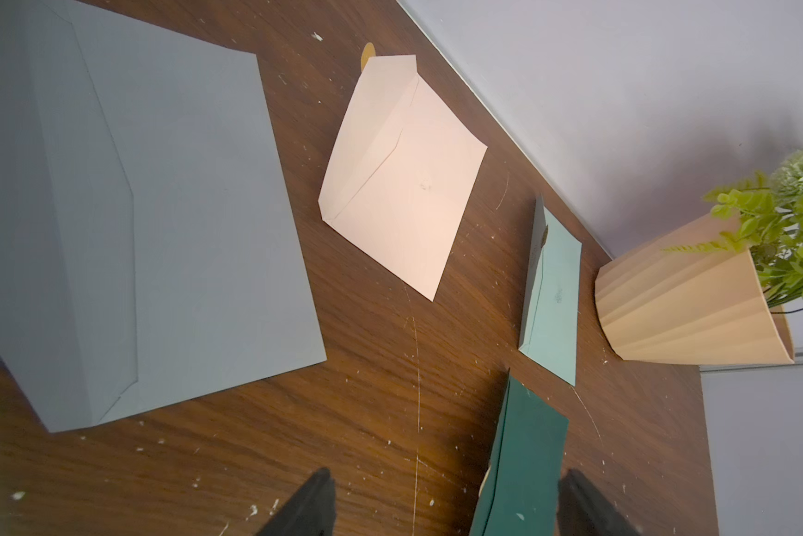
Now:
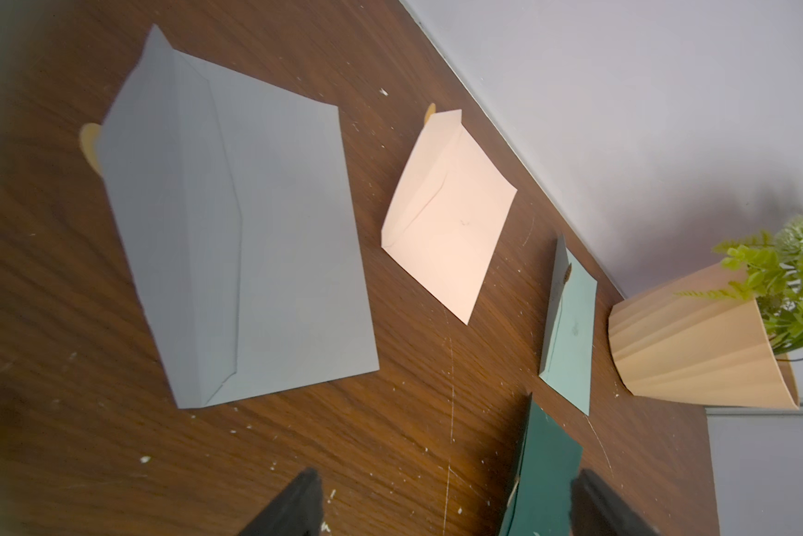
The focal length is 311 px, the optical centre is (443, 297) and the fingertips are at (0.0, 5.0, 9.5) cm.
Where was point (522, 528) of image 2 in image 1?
[503, 511]
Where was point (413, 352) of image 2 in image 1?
[368, 337]
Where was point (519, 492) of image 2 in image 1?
[499, 474]
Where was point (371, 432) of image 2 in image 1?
[321, 431]
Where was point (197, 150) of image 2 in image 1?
[63, 114]
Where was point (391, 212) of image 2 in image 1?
[331, 178]
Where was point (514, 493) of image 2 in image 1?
[491, 476]
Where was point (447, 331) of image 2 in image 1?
[409, 310]
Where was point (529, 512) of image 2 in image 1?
[510, 493]
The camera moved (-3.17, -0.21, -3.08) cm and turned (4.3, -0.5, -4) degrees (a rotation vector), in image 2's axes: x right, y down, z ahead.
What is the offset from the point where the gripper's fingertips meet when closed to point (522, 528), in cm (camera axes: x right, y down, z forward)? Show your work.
Same point in image 1: (503, 511)
Lens distortion: small
Corrected for the turn = (503, 511) rotated by (-4.3, 0.5, 4) degrees = (493, 552)
Parallax in x = 493 - 522 = -29 px
Pixels from centre = 493 - 443 = 50 px
Depth = (focal length * move right - pixels from centre * move ahead) / parallax = (311 * (-3.17) - 50 * (-3.08)) / (-29) = (-985.87 - (-154)) / (-29) = -831.87 / (-29) = 28.7 cm
Right of the camera: about 7.2 cm
Down from the camera: about 19.8 cm
From the fingertips = (right, down, depth) - fingertips = (7.2, 19.8, 28.7) - (0.0, 5.0, 9.5) = (7.2, 14.8, 19.2) cm
Between the fingers? no
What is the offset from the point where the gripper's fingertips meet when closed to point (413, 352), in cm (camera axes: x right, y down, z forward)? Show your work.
Same point in image 1: (368, 337)
Lens distortion: small
Corrected for the turn = (368, 337) rotated by (-4.3, 0.5, 4) degrees = (367, 356)
Parallax in x = 367 - 413 = -46 px
Pixels from centre = 367 - 443 = -76 px
Depth = (focal length * move right - pixels from centre * move ahead) / parallax = (311 * (-3.17) - (-76) * (-3.08)) / (-46) = (-985.87 - 234.08) / (-46) = -1219.95 / (-46) = 26.5 cm
Right of the camera: about -2.6 cm
Down from the camera: about 4.3 cm
From the fingertips = (right, down, depth) - fingertips = (-2.6, 4.3, 26.5) - (0.0, 5.0, 9.5) = (-2.6, -0.7, 17.0) cm
Between the fingers? no
